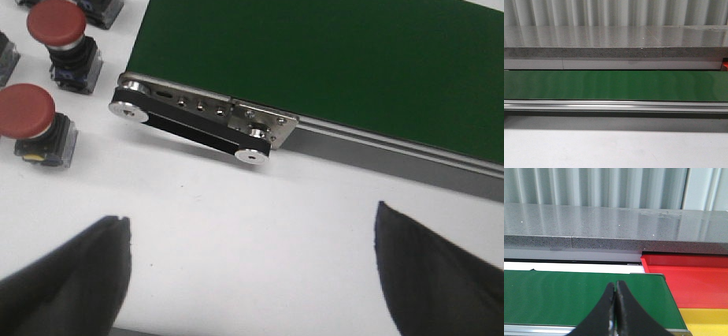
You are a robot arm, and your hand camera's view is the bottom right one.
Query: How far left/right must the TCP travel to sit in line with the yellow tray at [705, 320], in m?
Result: right 0.17
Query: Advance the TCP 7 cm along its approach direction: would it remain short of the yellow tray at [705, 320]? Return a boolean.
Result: true
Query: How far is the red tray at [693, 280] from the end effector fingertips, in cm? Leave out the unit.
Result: 44
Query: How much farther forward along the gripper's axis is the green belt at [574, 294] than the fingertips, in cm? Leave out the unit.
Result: 17
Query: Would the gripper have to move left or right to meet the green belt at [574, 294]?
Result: left
